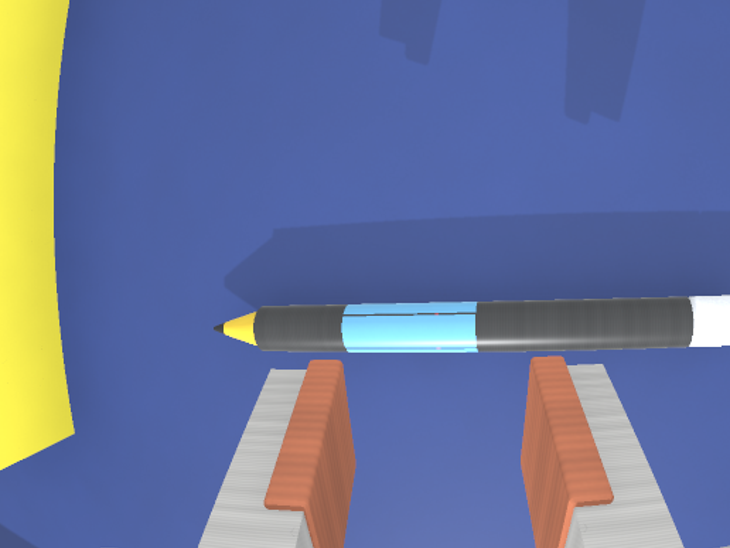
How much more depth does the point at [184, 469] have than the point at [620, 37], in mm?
56 millimeters
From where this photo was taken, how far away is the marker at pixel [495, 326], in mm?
124 millimeters
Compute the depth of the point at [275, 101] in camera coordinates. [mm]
149 millimeters
